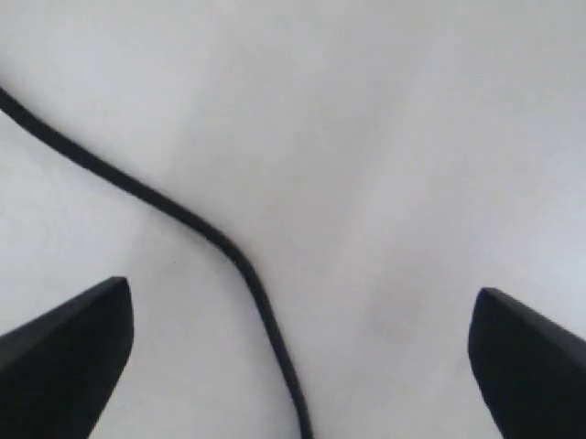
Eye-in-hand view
| measured depth of the spot at (x=360, y=208) | 22.6 centimeters |
| camera depth of the spot at (x=540, y=146) | 24.9 centimeters |
| depth to the spot at (x=396, y=268) | 23.8 centimeters |
| depth reading for the spot at (x=577, y=185) | 26.0 centimeters |
